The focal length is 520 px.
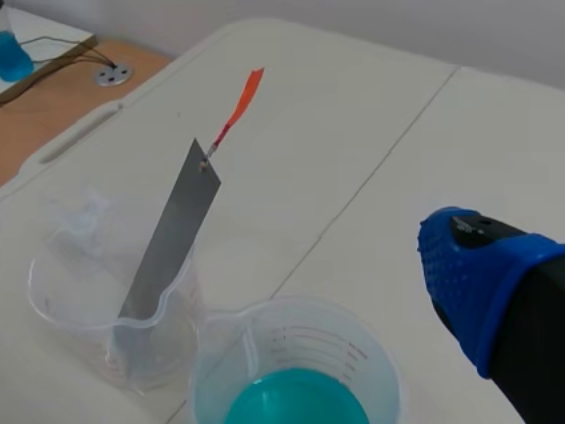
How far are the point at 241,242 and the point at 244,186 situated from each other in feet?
0.20

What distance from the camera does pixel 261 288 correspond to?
0.37m

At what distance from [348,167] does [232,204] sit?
103mm

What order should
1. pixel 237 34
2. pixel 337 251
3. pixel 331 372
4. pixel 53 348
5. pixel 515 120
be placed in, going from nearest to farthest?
1. pixel 331 372
2. pixel 53 348
3. pixel 337 251
4. pixel 515 120
5. pixel 237 34

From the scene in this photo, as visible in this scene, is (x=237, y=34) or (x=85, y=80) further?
(x=85, y=80)

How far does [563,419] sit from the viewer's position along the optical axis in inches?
3.11

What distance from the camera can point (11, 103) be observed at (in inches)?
36.55

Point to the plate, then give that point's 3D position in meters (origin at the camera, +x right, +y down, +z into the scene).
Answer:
[167, 234], at (-0.066, 0.013, 0.296)

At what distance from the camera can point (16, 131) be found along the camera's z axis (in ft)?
2.85

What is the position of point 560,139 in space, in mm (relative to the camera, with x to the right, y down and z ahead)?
(236, -62, 452)

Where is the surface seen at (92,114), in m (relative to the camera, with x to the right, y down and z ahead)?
(-0.197, -0.102, 0.530)

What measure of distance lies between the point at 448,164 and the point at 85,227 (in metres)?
0.30

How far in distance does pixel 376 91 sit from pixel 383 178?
119 millimetres

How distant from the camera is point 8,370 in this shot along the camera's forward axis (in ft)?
1.11

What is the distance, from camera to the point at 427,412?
306 millimetres

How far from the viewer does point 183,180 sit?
0.920ft

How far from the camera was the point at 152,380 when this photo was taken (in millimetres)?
327

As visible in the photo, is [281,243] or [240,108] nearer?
[281,243]
